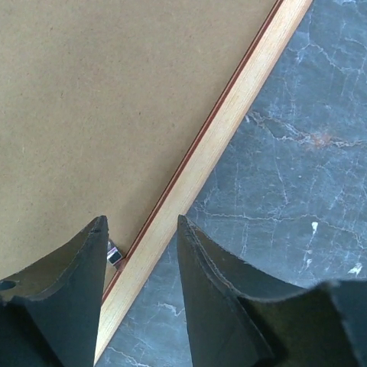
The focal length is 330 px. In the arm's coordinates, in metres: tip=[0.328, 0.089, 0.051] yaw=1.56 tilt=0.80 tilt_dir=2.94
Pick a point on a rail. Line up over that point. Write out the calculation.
Rail: pixel (227, 107)
Going straight down, the gripper lands at: (130, 209)
Gap right in the image: about 0.053 m
Gap up in the image: about 0.056 m
Image right, in the arm's axes = (cos(yaw), sin(yaw)) = (cos(1.56), sin(1.56)) = (0.011, 1.000)
Image up, in the arm's axes = (-sin(yaw), cos(yaw)) = (-1.000, 0.011)
Move = gap right * image right + gap up * image up = 0.053 * (0.011, 1.000) + 0.056 * (-1.000, 0.011) = (-0.055, 0.054) m
New position = tip + move = (0.328, 0.089) + (-0.055, 0.054) = (0.273, 0.143) m
Length of the move = sqrt((-0.055)^2 + 0.054^2) = 0.077 m
Already lined up (within 0.02 m)? 0.077 >= 0.02, so no
